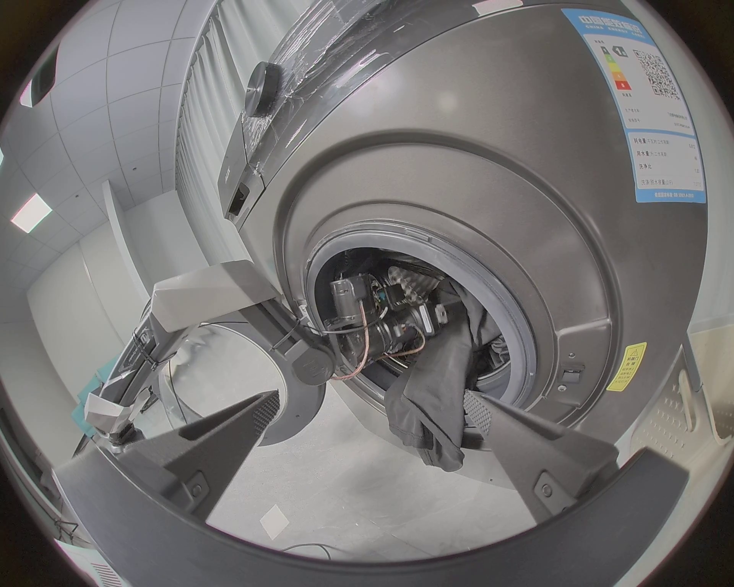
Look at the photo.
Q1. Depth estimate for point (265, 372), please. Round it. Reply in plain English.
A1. The distance from the camera to point (265, 372) is 35 cm.

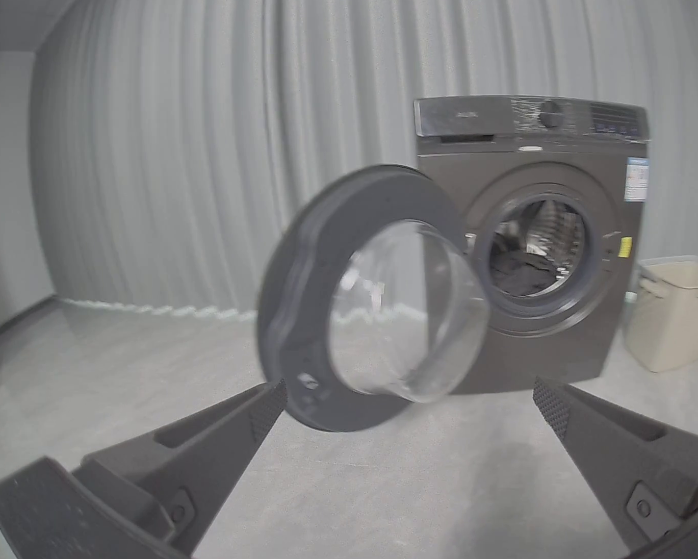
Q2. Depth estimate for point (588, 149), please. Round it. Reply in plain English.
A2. The distance from the camera to point (588, 149) is 38 cm.

